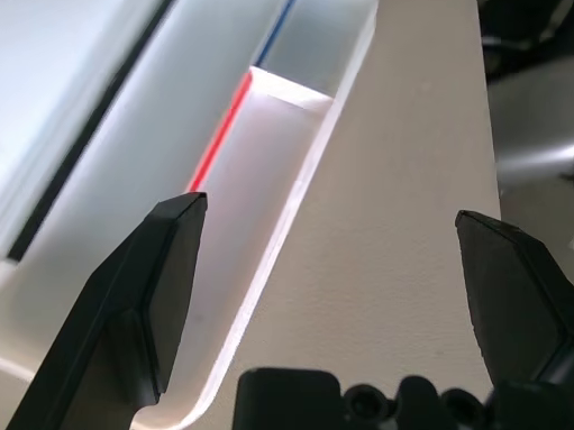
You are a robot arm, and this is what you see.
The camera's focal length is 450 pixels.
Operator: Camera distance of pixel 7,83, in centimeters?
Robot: 15.3 centimeters from the camera.
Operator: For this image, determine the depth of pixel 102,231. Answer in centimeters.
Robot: Maybe 17.1 centimeters.
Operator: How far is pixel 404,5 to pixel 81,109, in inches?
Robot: Looks like 5.9 inches.
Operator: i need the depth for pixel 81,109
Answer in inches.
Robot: 6.9 inches, roughly.
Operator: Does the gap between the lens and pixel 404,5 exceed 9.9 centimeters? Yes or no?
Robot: Yes
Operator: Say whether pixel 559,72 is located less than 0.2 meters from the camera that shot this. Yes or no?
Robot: No
